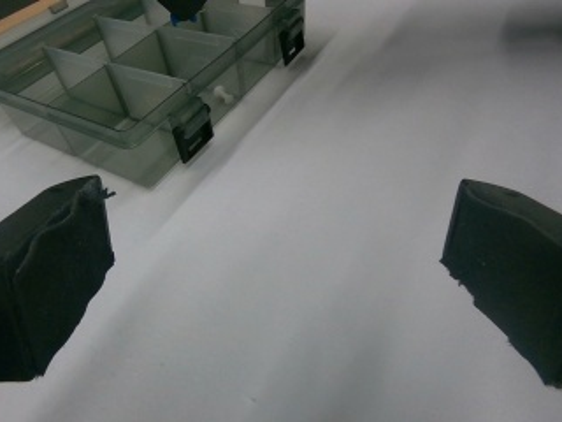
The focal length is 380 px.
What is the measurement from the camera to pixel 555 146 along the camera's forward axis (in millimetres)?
218

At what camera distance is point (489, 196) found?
85 mm

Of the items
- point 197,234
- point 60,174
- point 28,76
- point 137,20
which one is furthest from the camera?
point 137,20

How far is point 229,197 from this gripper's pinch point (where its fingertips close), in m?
0.099

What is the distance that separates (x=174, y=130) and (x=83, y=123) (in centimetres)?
4.6

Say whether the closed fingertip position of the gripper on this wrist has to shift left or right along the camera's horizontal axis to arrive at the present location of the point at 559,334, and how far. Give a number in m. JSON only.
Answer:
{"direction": "right", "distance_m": 0.052}

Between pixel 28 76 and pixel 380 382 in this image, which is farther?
pixel 28 76

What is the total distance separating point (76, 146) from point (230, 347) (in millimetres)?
154

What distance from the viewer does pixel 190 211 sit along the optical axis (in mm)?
199

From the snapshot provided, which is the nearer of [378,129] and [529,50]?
[378,129]

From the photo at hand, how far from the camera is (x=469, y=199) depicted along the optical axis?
0.086 meters

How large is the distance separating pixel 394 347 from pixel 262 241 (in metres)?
0.073

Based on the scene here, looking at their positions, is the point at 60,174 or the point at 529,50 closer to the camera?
the point at 60,174

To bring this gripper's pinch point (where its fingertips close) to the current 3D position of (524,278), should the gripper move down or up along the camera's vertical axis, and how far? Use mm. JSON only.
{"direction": "down", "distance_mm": 17}

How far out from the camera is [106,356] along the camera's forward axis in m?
0.150

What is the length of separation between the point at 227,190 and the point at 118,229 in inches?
2.40

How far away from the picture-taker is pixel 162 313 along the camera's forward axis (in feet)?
0.531

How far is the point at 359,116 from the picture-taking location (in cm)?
24.4

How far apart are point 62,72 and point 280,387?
0.251m

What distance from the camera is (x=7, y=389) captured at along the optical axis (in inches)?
5.57

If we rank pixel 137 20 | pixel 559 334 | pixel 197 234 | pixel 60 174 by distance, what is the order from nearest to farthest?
pixel 559 334
pixel 197 234
pixel 60 174
pixel 137 20

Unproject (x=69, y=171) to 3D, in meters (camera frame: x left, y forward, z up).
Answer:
(0.131, 0.225, 0.024)

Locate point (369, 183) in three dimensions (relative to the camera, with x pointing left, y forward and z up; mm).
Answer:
(-46, 206, 14)

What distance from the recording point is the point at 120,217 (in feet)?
0.653

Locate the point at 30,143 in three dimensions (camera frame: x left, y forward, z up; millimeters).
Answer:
(171, 247, 46)

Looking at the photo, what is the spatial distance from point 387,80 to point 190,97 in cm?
14.2

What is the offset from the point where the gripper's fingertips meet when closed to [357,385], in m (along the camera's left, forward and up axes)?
(-0.031, 0.033, -0.068)
